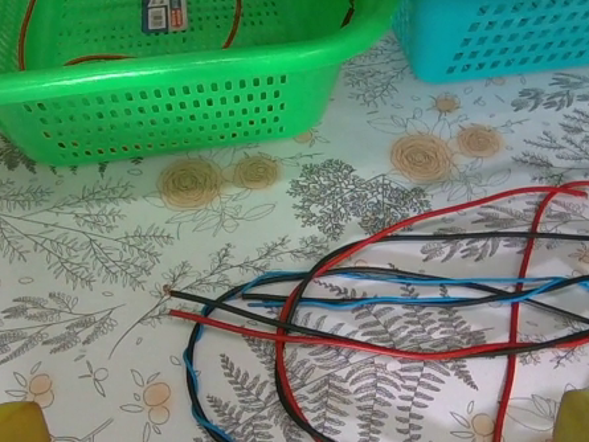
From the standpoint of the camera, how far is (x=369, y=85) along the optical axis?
1.212 feet

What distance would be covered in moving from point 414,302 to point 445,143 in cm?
12.3

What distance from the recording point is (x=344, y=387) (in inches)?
9.77

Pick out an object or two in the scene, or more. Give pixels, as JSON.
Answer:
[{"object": "cables", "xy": [432, 312]}]

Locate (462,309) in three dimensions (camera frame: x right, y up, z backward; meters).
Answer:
(0.089, -0.047, -0.272)

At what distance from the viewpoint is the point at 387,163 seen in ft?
1.077

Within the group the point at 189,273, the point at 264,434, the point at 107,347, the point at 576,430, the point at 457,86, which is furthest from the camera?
the point at 457,86

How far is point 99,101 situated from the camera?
25.6cm

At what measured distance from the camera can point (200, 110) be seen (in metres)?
0.276

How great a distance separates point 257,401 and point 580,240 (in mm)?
205

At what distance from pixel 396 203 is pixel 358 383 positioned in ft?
0.369

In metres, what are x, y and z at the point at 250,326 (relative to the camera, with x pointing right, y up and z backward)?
(-0.023, -0.055, -0.266)

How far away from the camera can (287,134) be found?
324 millimetres

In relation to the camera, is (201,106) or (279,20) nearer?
(201,106)

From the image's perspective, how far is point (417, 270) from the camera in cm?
28.5

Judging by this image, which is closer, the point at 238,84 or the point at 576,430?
the point at 576,430

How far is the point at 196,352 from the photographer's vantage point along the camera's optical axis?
0.257 m

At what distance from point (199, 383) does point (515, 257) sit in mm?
185
